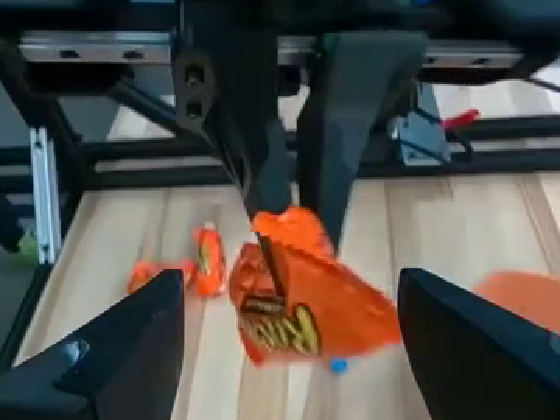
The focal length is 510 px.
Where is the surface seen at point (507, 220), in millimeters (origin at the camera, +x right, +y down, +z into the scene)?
(234, 10, 529)

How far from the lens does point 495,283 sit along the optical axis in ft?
1.323

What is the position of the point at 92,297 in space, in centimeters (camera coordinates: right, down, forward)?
(-20.0, 9.4, 52.7)

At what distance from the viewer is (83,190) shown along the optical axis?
635 millimetres

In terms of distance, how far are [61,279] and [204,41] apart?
48.2cm

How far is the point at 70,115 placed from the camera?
0.594 m

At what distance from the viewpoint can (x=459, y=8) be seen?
163mm

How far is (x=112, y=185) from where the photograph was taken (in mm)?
630

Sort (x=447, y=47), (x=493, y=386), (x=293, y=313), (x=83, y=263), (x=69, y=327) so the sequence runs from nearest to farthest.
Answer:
(x=493, y=386) → (x=293, y=313) → (x=447, y=47) → (x=69, y=327) → (x=83, y=263)

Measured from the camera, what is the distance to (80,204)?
0.624 metres

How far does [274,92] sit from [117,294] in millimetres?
434

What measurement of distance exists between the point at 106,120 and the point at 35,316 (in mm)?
309

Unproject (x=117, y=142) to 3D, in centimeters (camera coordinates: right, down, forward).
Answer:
(-21.5, -8.9, 65.7)

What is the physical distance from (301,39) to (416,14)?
37 mm

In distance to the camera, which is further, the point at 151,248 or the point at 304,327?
the point at 151,248

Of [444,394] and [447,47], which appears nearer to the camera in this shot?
[444,394]

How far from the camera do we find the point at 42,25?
5.79 inches

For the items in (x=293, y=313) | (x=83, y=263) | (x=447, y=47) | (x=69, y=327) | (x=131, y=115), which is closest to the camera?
(x=293, y=313)

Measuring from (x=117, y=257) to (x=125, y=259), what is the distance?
0.011 metres

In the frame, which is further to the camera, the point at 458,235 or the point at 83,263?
the point at 83,263

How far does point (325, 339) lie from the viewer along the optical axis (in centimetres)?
13.8

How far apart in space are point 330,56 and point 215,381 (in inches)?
14.64

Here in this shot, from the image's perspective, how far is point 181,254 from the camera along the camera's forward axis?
0.552 m
